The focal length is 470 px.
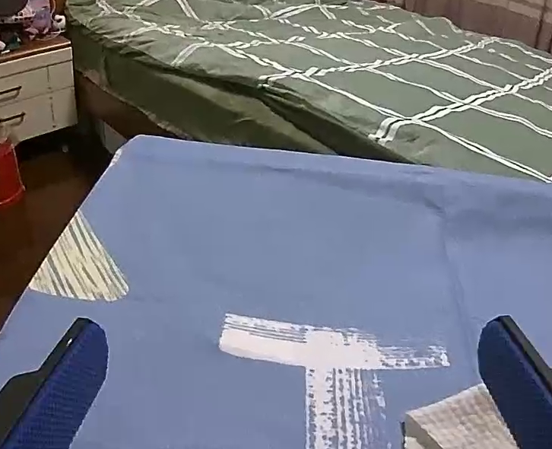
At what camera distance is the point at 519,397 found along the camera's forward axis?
0.083 meters

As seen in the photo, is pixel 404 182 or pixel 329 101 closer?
pixel 404 182

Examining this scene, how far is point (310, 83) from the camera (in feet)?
3.612

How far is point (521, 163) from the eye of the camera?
0.817 m

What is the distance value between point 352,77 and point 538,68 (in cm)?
101.7

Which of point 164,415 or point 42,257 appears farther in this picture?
point 42,257

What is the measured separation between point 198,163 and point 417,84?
3.411 ft

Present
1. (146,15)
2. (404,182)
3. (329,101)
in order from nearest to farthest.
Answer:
(404,182)
(329,101)
(146,15)

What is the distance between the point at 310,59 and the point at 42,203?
1.112 metres

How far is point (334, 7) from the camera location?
211.4 cm

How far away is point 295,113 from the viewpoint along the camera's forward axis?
3.350 ft

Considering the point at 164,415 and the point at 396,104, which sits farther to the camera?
the point at 396,104

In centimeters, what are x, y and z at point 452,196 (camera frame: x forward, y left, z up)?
(33.9, -13.5, 2.0)

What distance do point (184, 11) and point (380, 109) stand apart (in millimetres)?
1128

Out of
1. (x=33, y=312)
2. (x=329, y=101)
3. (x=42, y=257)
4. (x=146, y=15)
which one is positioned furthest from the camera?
(x=146, y=15)

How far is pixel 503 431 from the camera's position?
7.17 inches

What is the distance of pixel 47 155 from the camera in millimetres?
1879

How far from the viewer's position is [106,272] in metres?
0.261

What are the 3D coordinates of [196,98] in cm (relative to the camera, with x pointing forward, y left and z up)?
(121.2, 21.5, 33.6)

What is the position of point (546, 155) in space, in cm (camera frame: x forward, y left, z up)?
(86.0, -56.9, 13.9)

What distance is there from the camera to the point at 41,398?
76 mm

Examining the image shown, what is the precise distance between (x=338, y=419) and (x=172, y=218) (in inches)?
6.65

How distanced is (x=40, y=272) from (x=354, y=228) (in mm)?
202
